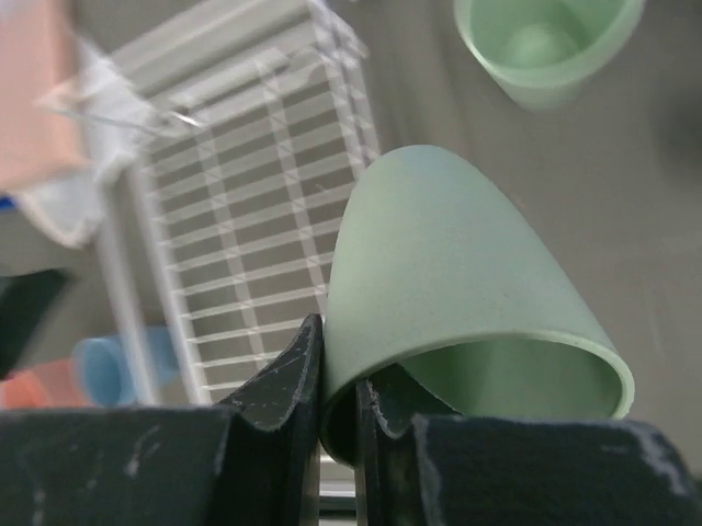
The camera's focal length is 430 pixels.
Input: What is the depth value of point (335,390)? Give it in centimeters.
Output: 8.5 cm
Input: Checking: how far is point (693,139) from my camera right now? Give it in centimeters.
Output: 30.3 cm
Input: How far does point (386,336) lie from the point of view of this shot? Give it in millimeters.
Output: 97 mm
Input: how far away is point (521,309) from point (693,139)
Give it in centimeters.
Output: 31.0 cm
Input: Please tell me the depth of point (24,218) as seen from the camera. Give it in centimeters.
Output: 60.0 cm
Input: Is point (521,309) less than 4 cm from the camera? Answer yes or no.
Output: No
